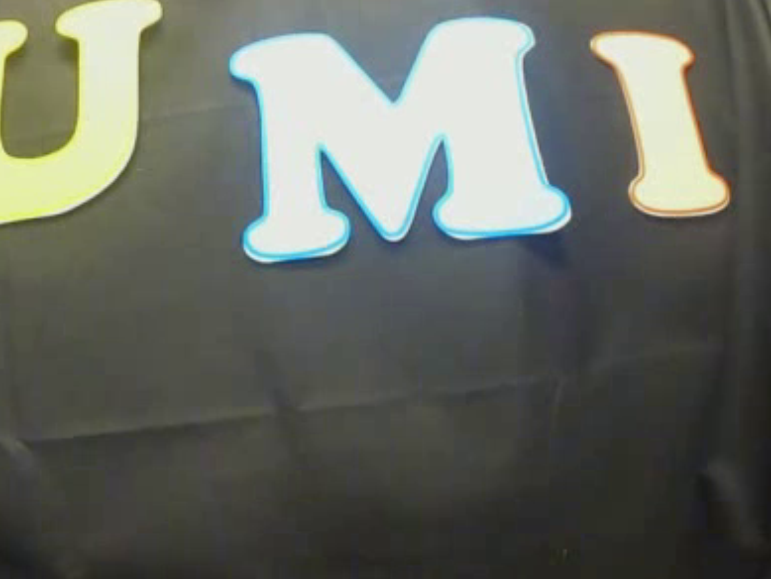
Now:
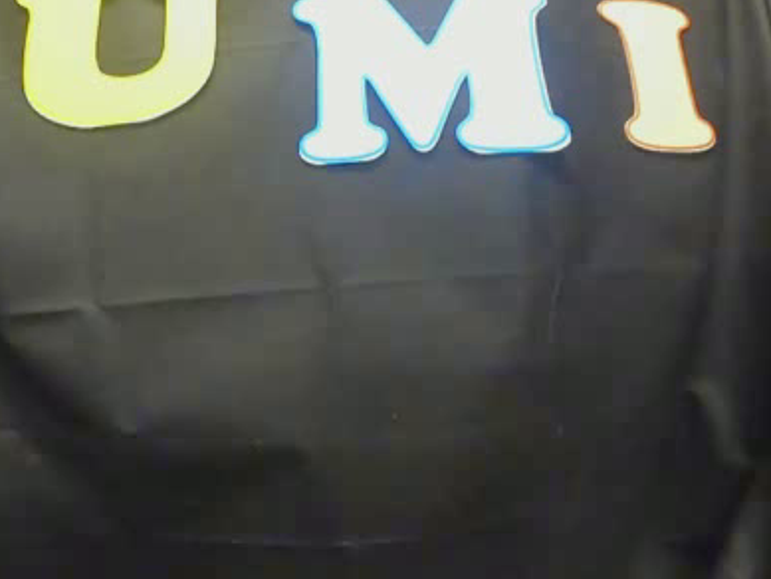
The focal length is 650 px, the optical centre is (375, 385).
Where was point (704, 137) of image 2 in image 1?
[717, 196]
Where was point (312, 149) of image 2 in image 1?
[258, 243]
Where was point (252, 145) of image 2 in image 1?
[188, 239]
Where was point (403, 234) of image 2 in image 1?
[373, 342]
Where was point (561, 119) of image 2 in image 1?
[558, 190]
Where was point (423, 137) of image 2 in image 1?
[392, 222]
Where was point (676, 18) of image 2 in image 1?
[679, 53]
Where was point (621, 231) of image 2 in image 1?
[629, 318]
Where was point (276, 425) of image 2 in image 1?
[240, 568]
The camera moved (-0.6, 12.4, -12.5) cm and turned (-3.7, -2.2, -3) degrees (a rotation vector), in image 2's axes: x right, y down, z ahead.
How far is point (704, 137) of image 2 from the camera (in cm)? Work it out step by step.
Same point in image 1: (717, 196)
Lens distortion: too large to triangulate
Depth: about 80.2 cm
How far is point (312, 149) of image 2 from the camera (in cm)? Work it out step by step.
Same point in image 1: (258, 243)
Lens distortion: too large to triangulate
Depth: about 76.8 cm
